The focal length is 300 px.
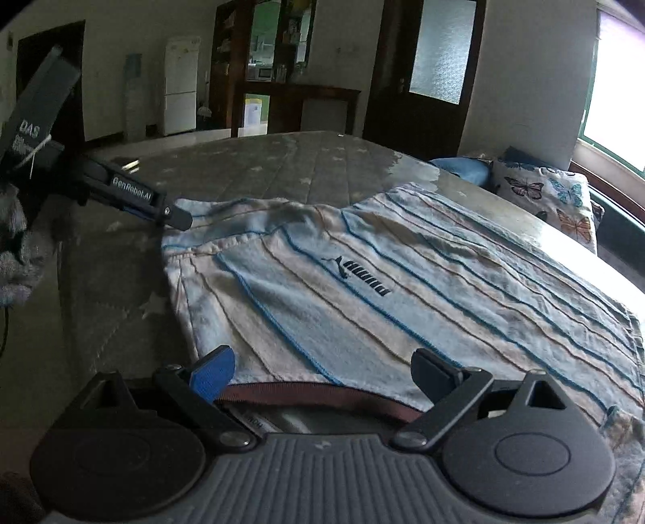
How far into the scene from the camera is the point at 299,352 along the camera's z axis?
0.560ft

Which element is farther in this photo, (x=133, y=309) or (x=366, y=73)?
(x=366, y=73)

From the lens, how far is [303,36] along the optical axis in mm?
2519

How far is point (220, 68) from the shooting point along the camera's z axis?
11.555 ft

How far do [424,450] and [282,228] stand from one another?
0.786 feet

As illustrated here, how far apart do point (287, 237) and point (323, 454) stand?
0.228m

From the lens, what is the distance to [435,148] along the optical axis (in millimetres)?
2031

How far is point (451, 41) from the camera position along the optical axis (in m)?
1.705

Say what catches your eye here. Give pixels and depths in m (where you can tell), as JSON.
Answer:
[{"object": "brown collar band", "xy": [323, 397]}, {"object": "striped T-shirt", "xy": [403, 290], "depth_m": 0.238}]

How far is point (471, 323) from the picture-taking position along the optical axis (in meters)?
0.216

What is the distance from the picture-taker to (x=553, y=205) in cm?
112.1

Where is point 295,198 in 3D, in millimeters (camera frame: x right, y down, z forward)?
(-33, -99, 362)

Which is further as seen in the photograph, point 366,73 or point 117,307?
point 366,73

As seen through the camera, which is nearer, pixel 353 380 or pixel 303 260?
pixel 353 380

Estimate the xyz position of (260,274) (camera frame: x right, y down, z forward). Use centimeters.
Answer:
(-4.7, -0.2, 22.3)

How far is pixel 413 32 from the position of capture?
5.908 feet

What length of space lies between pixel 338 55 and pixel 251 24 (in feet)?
7.277

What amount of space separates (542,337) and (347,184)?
1.079 feet
